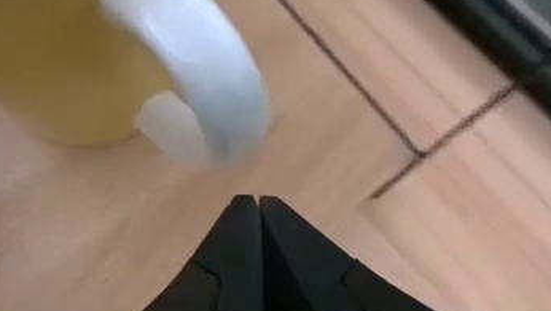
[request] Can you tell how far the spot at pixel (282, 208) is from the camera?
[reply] 10.0cm
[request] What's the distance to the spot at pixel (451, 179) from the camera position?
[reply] 25.1cm
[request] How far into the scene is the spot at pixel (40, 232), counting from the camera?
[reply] 17.8cm
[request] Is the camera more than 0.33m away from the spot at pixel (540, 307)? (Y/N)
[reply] N
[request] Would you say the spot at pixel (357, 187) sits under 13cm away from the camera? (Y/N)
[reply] N
